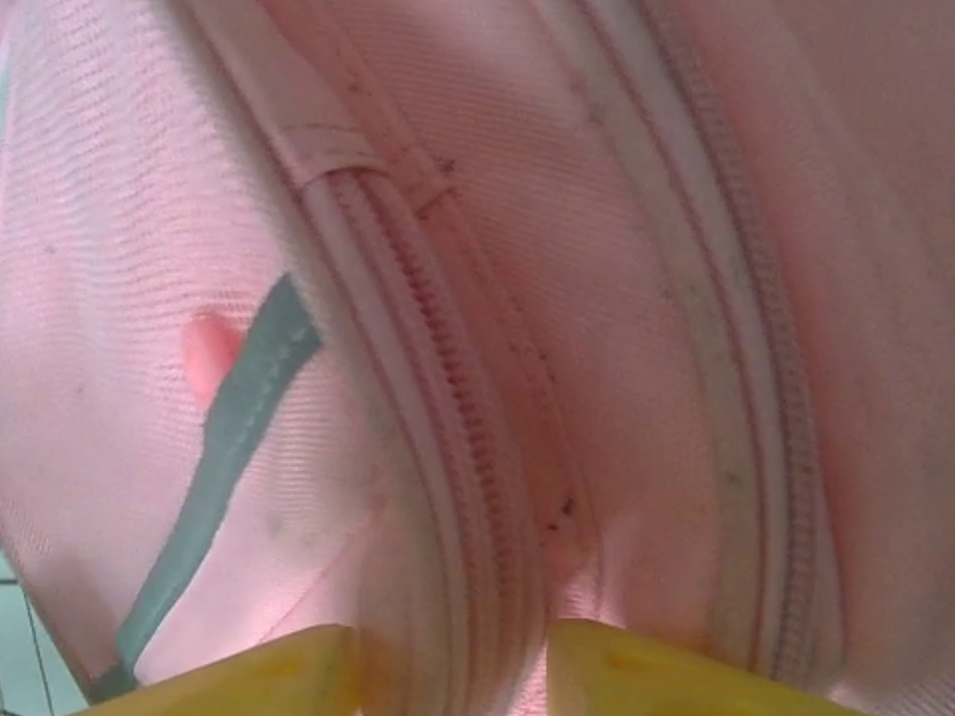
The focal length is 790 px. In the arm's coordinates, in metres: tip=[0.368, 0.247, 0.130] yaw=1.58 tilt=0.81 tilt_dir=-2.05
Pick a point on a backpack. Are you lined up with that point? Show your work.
Backpack: at (449, 268)
Going straight down, the gripper lands at: (451, 662)
Offset right in the picture ≈ 0.000 m
Offset up in the picture ≈ 0.046 m
Picture right, in the arm's axes = (cos(yaw), sin(yaw)) = (cos(1.58), sin(1.58)) = (-0.009, 1.000)
Picture up, in the arm's axes = (-sin(yaw), cos(yaw)) = (-1.000, -0.009)
Move = offset right × picture right + offset up × picture up = 0.000 × (-0.009, 1.000) + 0.046 × (-1.000, -0.009) = (-0.046, 0.000) m
New position = tip + move = (0.368, 0.247) + (-0.046, 0.000) = (0.322, 0.247) m
Length of the move = √((-0.046)² + 0.000²) = 0.046 m
Lined up (within 0.02 m)? 0.046 ≥ 0.02, so no
